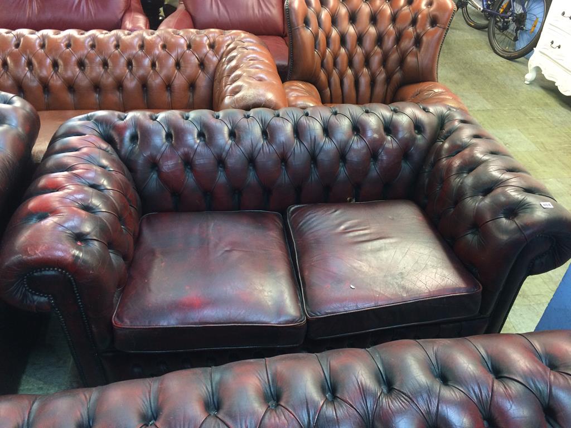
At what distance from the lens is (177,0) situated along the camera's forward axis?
15.2 feet

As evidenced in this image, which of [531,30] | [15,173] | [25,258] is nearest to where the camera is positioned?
[25,258]

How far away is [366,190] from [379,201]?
7 centimetres

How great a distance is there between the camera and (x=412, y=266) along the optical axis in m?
1.53

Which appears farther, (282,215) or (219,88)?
(219,88)

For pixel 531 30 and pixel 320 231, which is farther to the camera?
pixel 531 30

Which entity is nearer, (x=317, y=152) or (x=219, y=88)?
(x=317, y=152)

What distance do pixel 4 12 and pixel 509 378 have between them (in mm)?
3087

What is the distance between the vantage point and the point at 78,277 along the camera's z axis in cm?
120

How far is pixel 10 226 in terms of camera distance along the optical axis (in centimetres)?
125

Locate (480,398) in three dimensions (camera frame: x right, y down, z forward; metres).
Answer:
(0.43, 0.40, 1.02)

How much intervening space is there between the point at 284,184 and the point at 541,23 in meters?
3.51

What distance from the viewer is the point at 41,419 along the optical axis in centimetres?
94

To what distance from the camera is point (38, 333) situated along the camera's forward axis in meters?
1.74

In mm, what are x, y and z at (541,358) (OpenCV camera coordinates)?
(614, 345, 1109)

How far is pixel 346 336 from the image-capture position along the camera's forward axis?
1.48 metres

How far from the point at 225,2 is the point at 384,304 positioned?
2.26 m

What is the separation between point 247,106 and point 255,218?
48 centimetres

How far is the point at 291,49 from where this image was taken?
2.27 metres

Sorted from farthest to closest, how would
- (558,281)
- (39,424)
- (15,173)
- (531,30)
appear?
(531,30) > (558,281) > (15,173) > (39,424)

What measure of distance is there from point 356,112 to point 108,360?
1224 mm

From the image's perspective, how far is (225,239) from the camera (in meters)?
1.60

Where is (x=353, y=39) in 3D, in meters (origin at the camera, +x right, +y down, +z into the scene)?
(0.35, -0.91, 2.40)
